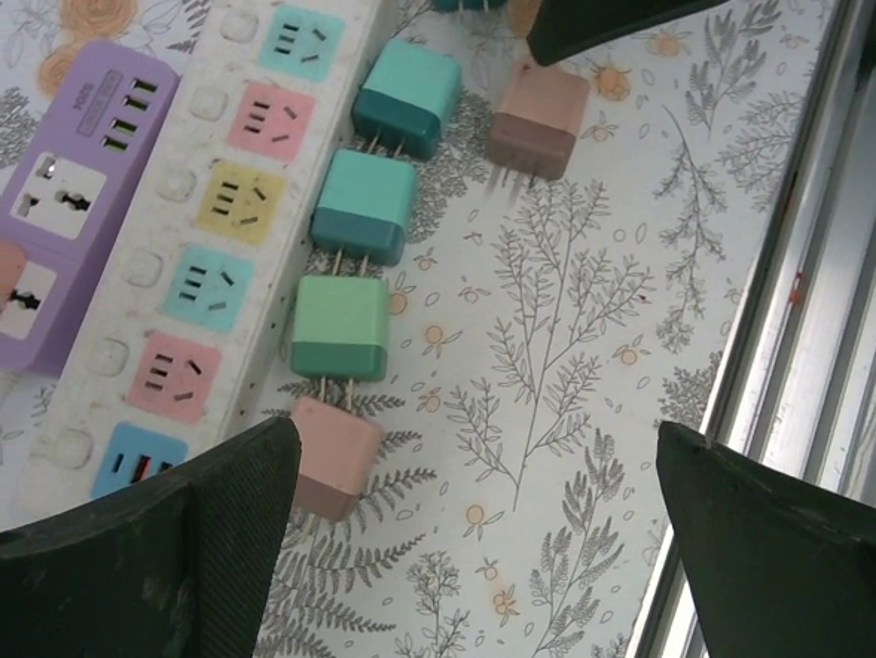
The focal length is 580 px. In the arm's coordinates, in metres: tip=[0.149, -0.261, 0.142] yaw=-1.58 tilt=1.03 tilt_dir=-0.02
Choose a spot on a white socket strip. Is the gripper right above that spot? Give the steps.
White socket strip: at (87, 408)
Where the gripper would land: (475, 442)
Offset right in the image ≈ -0.169 m
Offset up in the image ≈ 0.013 m
Image right, in the arm's axes = (cos(yaw), sin(yaw)) = (cos(-1.58), sin(-1.58)) = (-0.009, -1.000)
Image up, in the arm's axes = (-sin(yaw), cos(yaw)) = (1.000, -0.009)
Move = offset right × image right + offset up × image up = -0.169 × (-0.009, -1.000) + 0.013 × (1.000, -0.009) = (0.015, 0.169) m
New position = tip + move = (0.149, -0.261) + (0.015, 0.169) = (0.164, -0.092) m
Distance to move = √(0.015² + 0.169²) = 0.170 m
Lined up (within 0.02 m)? 0.170 ≥ 0.02, so no
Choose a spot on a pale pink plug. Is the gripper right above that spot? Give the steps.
Pale pink plug: at (338, 439)
Where the gripper would land: (475, 442)
Offset right in the image ≈ -0.060 m
Offset up in the image ≈ 0.000 m
Image right, in the arm's axes = (cos(yaw), sin(yaw)) = (cos(-1.58), sin(-1.58)) = (-0.009, -1.000)
Image up, in the arm's axes = (-sin(yaw), cos(yaw)) = (1.000, -0.009)
Move = offset right × image right + offset up × image up = -0.060 × (-0.009, -1.000) + 0.000 × (1.000, -0.009) = (0.001, 0.060) m
New position = tip + move = (0.149, -0.261) + (0.001, 0.060) = (0.150, -0.201) m
Distance to move = √(0.001² + 0.060²) = 0.060 m
Lined up (within 0.02 m)? 0.060 ≥ 0.02, so no
